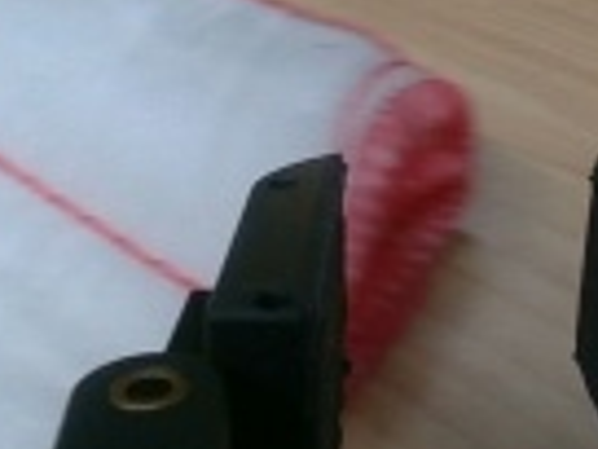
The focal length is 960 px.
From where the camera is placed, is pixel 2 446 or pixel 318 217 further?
pixel 2 446

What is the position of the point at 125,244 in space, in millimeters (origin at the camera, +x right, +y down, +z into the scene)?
(-23, 3, 130)

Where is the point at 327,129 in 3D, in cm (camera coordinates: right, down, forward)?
(0.4, -1.3, 13.0)

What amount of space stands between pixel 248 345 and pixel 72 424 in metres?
0.01

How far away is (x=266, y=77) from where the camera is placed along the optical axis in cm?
14.0

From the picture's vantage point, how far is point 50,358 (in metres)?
0.12

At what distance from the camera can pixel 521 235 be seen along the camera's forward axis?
0.483ft

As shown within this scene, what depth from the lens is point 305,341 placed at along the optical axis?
0.07 m

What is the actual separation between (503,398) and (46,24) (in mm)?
95

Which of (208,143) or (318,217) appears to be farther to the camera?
(208,143)

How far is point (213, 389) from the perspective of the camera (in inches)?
2.83

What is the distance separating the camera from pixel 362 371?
0.455 ft

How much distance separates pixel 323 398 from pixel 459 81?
3.80 inches

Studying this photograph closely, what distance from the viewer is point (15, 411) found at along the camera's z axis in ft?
0.38

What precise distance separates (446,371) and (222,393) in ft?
0.24

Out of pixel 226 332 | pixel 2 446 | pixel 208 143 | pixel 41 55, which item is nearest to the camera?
pixel 226 332

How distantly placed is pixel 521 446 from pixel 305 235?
0.201 feet

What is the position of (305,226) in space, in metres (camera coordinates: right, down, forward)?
(0.001, 0.000, 0.088)

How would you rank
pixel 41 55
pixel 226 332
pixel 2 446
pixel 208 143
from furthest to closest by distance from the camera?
1. pixel 41 55
2. pixel 208 143
3. pixel 2 446
4. pixel 226 332

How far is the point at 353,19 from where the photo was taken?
175 mm

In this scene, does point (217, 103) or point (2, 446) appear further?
point (217, 103)

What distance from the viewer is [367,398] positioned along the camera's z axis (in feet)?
0.45
